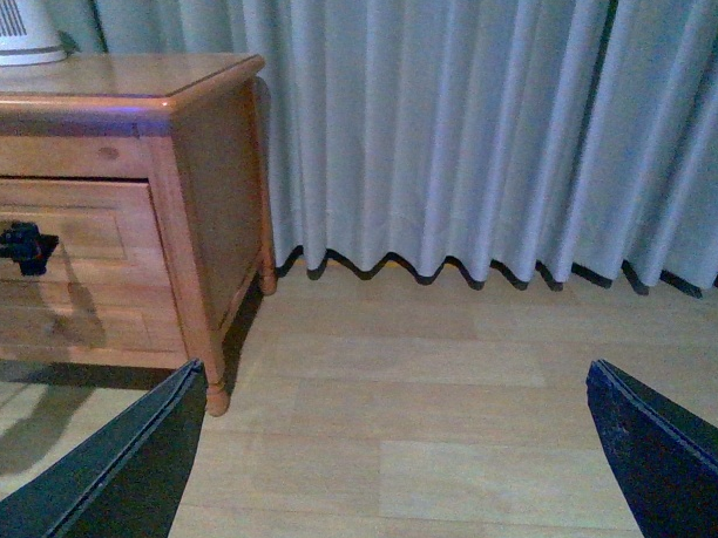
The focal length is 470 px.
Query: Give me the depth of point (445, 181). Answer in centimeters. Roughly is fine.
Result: 96 cm.
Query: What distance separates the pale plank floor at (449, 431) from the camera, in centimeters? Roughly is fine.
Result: 74 cm.
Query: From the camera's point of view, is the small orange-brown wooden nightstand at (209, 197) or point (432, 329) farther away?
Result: Point (432, 329).
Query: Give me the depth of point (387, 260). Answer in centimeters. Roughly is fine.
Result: 122 cm.
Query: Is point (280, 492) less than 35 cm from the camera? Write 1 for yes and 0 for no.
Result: 0
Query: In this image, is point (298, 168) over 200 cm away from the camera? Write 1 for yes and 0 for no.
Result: 0
